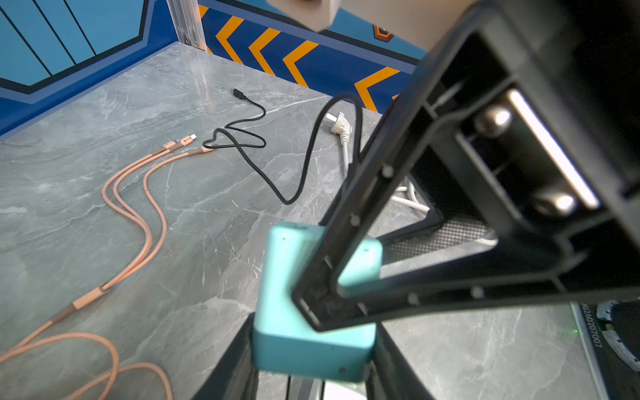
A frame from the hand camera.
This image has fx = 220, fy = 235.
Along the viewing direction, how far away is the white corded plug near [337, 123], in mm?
Approximately 350 mm.
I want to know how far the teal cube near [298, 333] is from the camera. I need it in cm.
It's about 7.3 cm away.
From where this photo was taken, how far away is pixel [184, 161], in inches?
11.7 in.
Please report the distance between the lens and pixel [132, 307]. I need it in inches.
It's about 7.9 in away.
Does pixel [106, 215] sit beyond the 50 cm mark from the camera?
No
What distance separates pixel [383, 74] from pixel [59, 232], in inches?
My estimate is 20.5 in.
